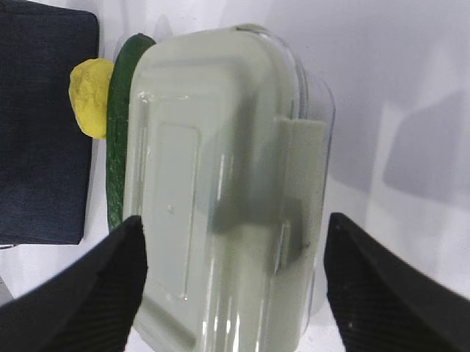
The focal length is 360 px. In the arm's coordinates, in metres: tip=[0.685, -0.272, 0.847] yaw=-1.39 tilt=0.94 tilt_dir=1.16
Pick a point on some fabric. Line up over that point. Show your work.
Fabric: at (46, 40)
Where the gripper would land: (236, 237)
Offset right in the image ~ -0.239 m
Offset up in the image ~ 0.135 m
Image right, in the arm's axes = (cos(yaw), sin(yaw)) = (cos(-1.39), sin(-1.39)) = (0.180, -0.984)
Image up, in the arm's axes = (-sin(yaw), cos(yaw)) = (0.984, 0.180)
Move = offset right * image right + offset up * image up = -0.239 * (0.180, -0.984) + 0.135 * (0.984, 0.180) = (0.090, 0.259) m
New position = tip + move = (0.685, -0.272) + (0.090, 0.259) = (0.775, -0.013) m
Distance to move = sqrt(0.090**2 + 0.259**2) = 0.274 m
Lined up before moving (within 0.02 m)? 0.274 >= 0.02, so no
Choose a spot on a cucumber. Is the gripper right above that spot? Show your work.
Cucumber: at (136, 45)
Where the gripper would land: (236, 237)
Offset right in the image ~ -0.127 m
Offset up in the image ~ 0.107 m
Image right, in the arm's axes = (cos(yaw), sin(yaw)) = (cos(-1.39), sin(-1.39)) = (0.180, -0.984)
Image up, in the arm's axes = (-sin(yaw), cos(yaw)) = (0.984, 0.180)
Move = offset right * image right + offset up * image up = -0.127 * (0.180, -0.984) + 0.107 * (0.984, 0.180) = (0.082, 0.144) m
New position = tip + move = (0.685, -0.272) + (0.082, 0.144) = (0.767, -0.128) m
Distance to move = sqrt(0.082**2 + 0.144**2) = 0.166 m
Lined up (within 0.02 m)? 0.166 >= 0.02, so no
